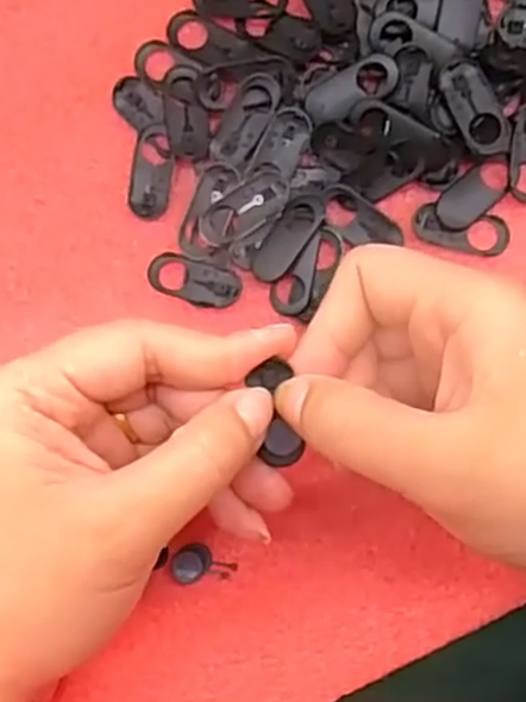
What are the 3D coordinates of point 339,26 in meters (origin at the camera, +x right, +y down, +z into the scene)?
(0.025, -0.105, 0.282)

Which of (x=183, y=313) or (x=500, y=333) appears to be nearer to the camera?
(x=500, y=333)

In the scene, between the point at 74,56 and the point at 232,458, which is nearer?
the point at 232,458

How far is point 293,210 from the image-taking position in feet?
0.92

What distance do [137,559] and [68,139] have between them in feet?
0.51

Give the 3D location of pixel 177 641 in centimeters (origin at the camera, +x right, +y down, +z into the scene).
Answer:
(-2.9, 9.9, 27.7)

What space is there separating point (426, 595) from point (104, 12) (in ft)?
0.73

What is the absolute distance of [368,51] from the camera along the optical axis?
27.9cm

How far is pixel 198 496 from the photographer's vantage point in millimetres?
207

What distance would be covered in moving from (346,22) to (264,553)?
0.580 feet

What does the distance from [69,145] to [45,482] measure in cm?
13.2

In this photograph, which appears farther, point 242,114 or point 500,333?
point 242,114

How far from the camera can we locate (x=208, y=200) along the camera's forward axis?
0.28 meters

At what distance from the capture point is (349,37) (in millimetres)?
281

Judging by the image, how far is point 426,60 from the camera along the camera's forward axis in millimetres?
274

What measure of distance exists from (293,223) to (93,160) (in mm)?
71

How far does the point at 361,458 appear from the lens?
8.05 inches

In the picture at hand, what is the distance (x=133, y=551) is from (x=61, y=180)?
143mm

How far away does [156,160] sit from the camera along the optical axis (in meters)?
0.29

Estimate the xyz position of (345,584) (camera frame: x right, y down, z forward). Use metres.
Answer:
(0.028, 0.079, 0.276)

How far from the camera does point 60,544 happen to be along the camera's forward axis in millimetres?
198
